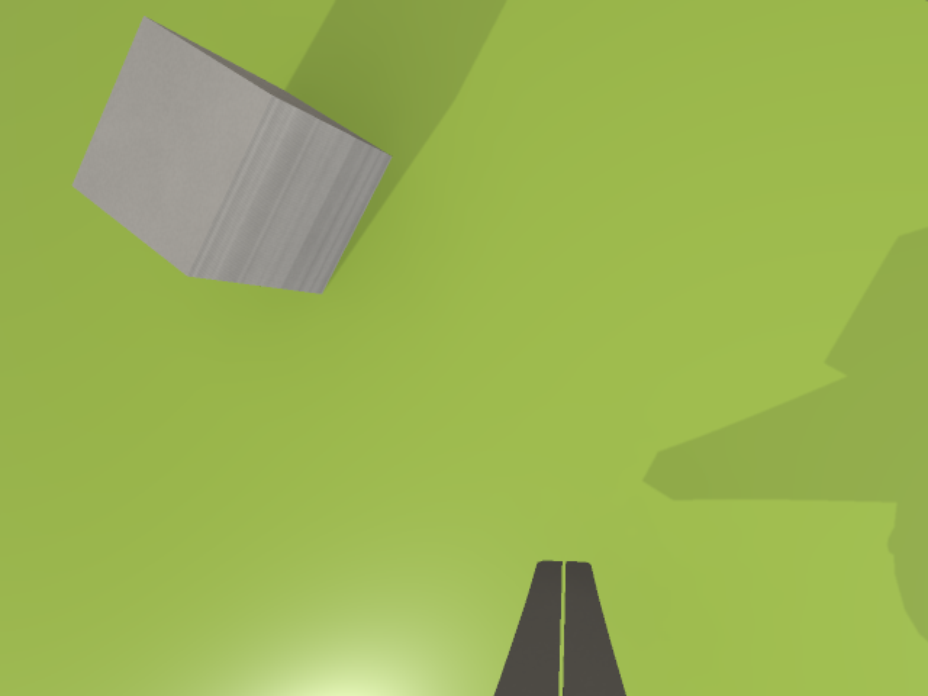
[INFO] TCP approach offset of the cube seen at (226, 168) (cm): 3.8
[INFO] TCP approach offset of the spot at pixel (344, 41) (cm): 9.3
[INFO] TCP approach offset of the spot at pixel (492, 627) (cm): 0.7
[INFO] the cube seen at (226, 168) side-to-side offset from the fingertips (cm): left: 6.5
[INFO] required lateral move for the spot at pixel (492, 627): left
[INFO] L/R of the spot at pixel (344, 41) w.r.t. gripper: left
